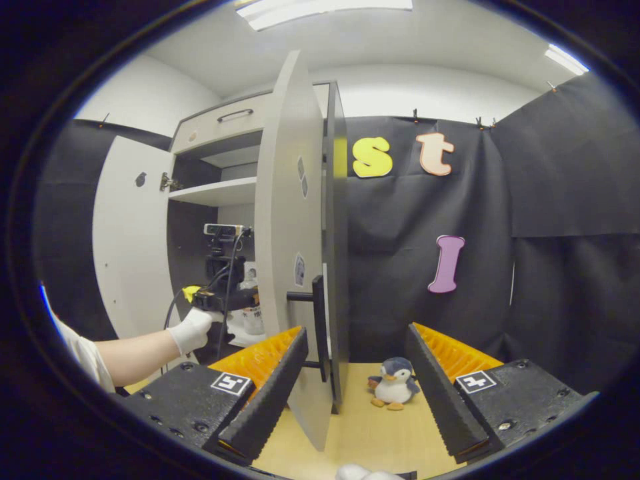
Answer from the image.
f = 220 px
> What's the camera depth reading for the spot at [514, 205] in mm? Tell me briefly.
Maybe 681 millimeters.
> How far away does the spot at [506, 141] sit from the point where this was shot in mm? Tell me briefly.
Looks like 633 millimeters.
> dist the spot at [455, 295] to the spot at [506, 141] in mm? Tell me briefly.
Around 937 millimeters, point to point.
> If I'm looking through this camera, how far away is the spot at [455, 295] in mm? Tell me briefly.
That's 818 millimeters.
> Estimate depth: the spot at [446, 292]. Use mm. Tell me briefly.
I'd estimate 831 millimeters.
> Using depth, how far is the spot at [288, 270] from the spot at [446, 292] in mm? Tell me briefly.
That's roughly 899 millimeters.
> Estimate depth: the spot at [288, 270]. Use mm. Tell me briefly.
It's 217 millimeters away.
